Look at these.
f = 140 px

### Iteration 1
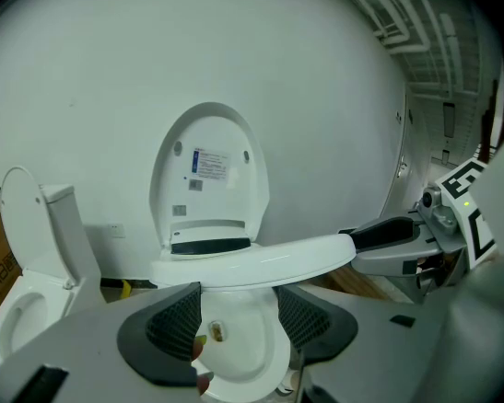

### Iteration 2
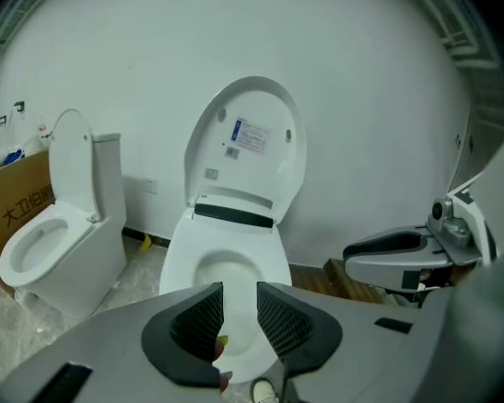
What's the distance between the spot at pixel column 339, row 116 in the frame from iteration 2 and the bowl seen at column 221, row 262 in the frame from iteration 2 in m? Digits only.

0.86

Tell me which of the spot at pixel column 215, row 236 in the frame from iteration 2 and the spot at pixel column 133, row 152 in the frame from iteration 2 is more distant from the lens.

spot at pixel column 133, row 152 in the frame from iteration 2

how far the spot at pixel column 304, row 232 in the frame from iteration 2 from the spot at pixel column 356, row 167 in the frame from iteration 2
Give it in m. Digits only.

0.47

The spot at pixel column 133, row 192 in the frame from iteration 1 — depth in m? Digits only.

0.48

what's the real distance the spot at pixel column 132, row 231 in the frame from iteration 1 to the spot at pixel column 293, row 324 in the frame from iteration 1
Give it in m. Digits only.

0.76

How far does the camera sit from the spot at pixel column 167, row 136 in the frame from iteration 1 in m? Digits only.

0.38

